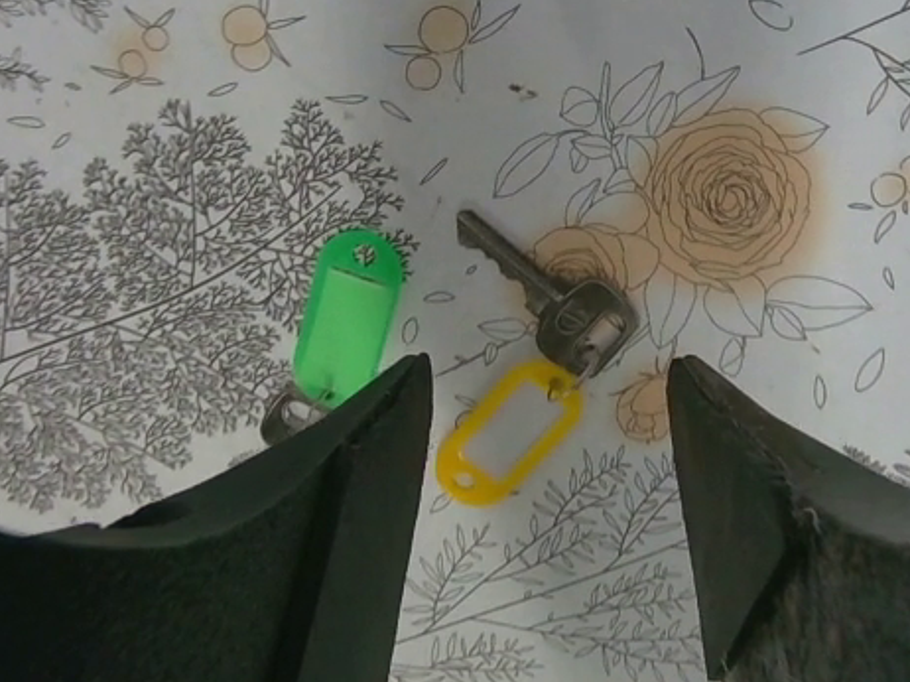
open gripper how much for the yellow tag? No need to be exact. Reply in plain English.
A gripper closing on the yellow tag needs an opening of about 2 centimeters.

